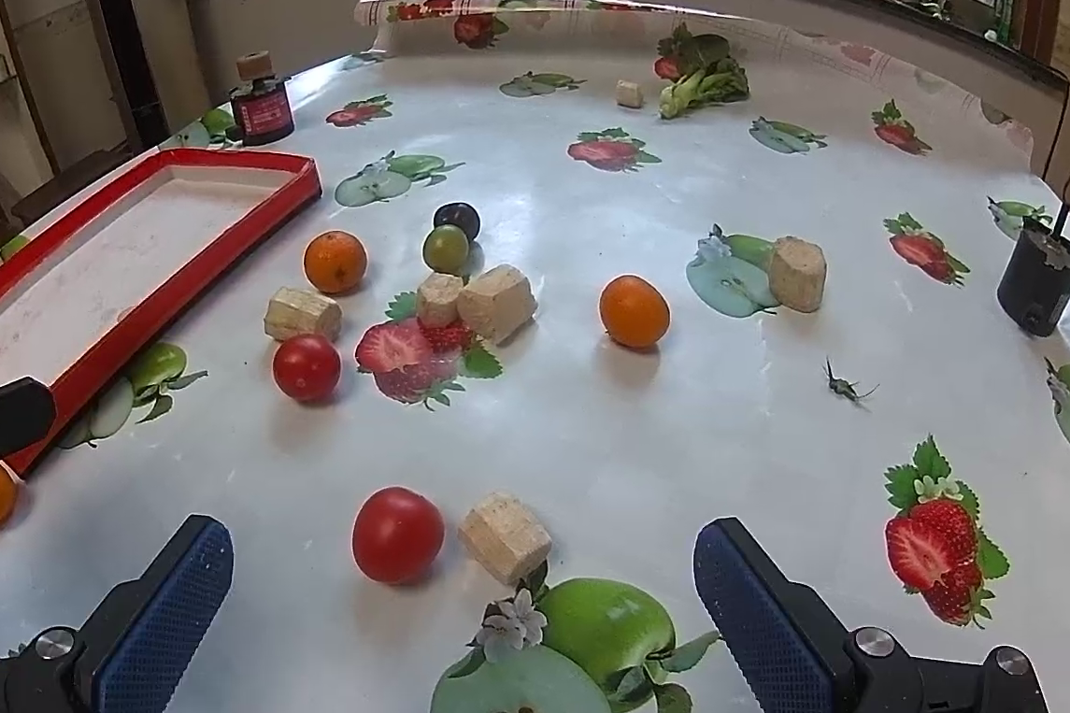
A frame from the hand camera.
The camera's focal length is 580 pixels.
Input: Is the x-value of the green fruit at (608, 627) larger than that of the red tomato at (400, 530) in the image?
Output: Yes
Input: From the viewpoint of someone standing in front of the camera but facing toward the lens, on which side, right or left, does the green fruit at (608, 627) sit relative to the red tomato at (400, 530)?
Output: Left
